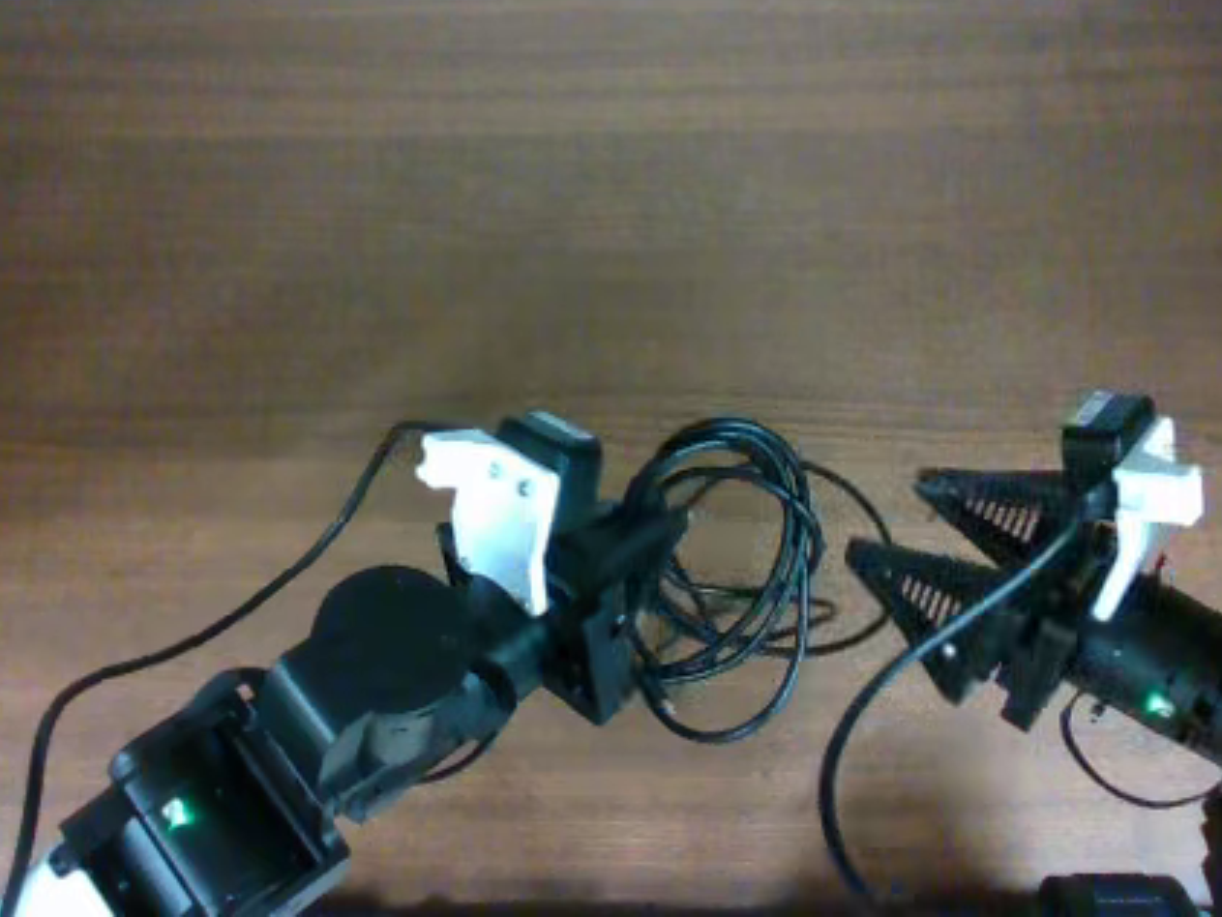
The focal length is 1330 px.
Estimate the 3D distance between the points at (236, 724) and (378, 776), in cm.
6.0
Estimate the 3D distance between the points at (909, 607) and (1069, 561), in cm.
7.1
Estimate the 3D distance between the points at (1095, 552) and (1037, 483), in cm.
5.4
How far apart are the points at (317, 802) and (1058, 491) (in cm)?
35.1
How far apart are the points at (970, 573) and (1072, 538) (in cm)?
5.2
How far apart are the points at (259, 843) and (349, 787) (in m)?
0.038
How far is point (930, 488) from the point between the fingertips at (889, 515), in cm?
3.4
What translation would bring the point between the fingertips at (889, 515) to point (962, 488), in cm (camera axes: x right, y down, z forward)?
3.7, -1.2, 0.9
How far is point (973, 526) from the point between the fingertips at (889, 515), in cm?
4.7
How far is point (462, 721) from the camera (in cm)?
53.2
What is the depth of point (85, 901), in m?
0.466
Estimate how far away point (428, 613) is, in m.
0.466
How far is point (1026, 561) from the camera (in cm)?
62.6
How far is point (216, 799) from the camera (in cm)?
48.4
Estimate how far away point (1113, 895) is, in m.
0.693
